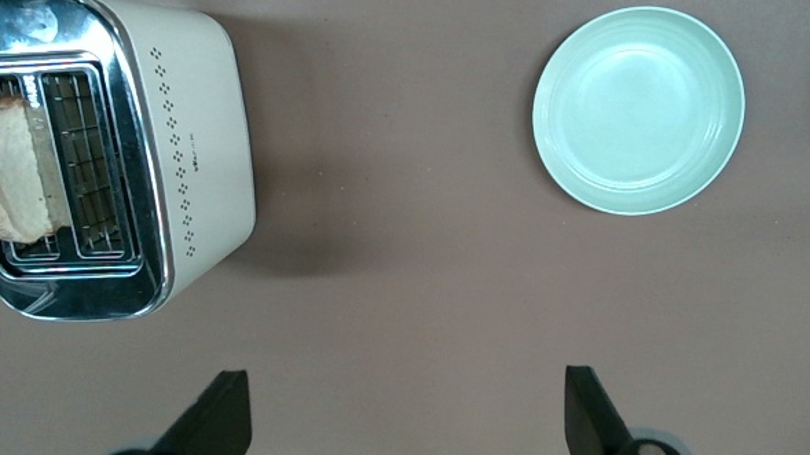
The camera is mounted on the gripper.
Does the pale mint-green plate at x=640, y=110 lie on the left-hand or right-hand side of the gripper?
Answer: Confirmed: right.
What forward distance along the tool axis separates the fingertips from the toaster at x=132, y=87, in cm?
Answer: 22.0 centimetres more.
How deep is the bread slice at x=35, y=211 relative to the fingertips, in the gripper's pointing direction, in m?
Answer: Still 0.222 metres.
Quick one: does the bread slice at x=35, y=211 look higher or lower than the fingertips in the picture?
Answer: In the picture, the bread slice at x=35, y=211 appears higher than the fingertips.
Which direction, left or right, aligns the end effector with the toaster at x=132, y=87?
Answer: It's left for the toaster at x=132, y=87.
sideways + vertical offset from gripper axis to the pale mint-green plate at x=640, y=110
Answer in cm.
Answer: You'd move 20.2 centimetres to the right and 9.8 centimetres up.
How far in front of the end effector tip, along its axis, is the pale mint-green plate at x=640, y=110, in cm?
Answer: The pale mint-green plate at x=640, y=110 is 36.8 centimetres ahead.
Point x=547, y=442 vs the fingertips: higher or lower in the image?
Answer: Point x=547, y=442 is lower in the image.
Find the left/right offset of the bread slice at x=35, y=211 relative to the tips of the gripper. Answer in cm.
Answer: Approximately 28.8 centimetres to the left.
